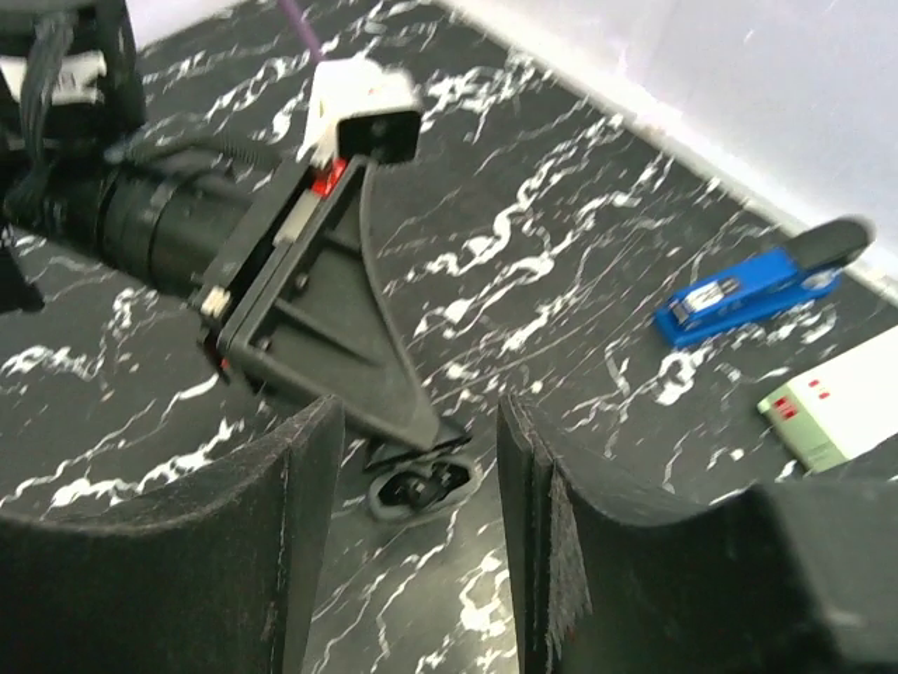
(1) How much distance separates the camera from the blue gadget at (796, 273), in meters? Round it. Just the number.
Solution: 0.37
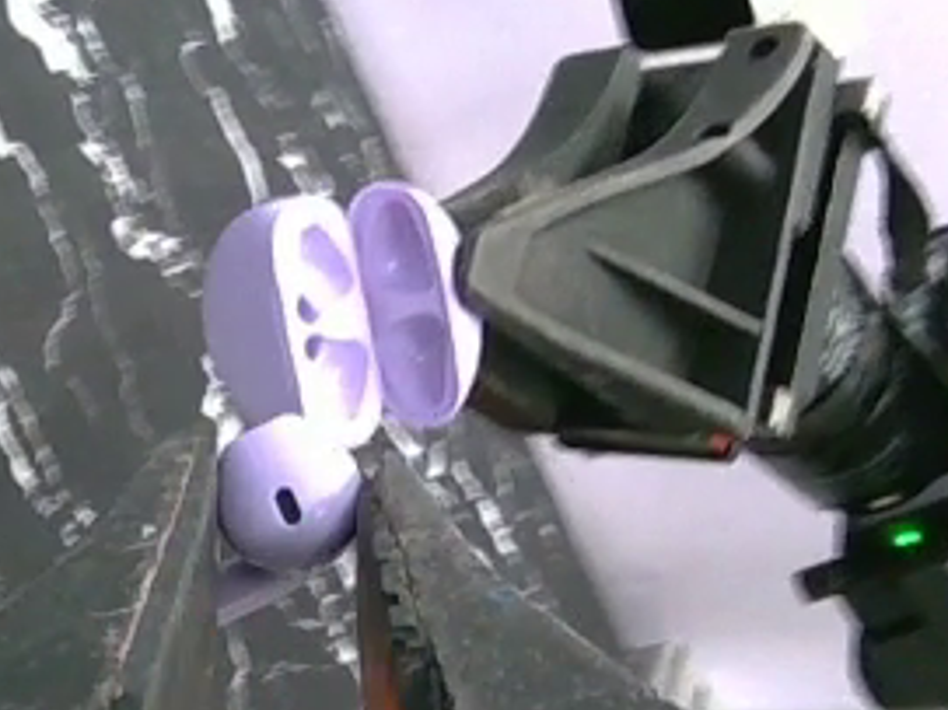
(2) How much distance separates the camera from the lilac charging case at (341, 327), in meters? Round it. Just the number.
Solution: 0.26
